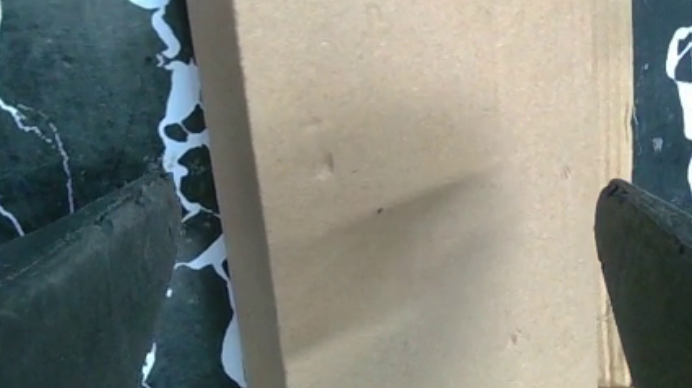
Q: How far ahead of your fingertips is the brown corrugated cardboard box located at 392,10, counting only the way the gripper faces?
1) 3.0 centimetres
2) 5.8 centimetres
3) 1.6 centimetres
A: 1
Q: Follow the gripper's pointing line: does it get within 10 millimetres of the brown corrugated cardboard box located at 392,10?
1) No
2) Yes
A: 1
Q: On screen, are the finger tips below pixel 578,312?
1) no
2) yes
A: 1
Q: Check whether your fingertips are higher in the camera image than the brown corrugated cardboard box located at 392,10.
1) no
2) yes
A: 1
